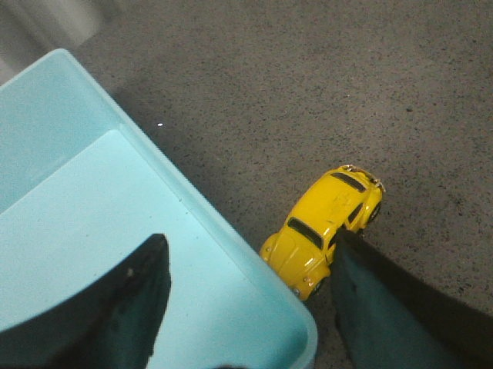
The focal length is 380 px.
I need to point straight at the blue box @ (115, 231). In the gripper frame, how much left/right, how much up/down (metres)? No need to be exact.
Aligning the claw with the blue box @ (115, 231) in the gripper's own frame takes 0.11 m to the left and 0.09 m down.

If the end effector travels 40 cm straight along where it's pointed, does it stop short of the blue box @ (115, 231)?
no

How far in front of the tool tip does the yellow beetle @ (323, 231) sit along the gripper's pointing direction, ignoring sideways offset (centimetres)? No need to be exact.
Roughly 12 cm ahead of the tips.

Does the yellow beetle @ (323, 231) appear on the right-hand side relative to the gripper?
yes

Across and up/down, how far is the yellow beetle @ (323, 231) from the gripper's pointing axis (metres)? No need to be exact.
It's 0.05 m to the right and 0.05 m down in the gripper's frame.

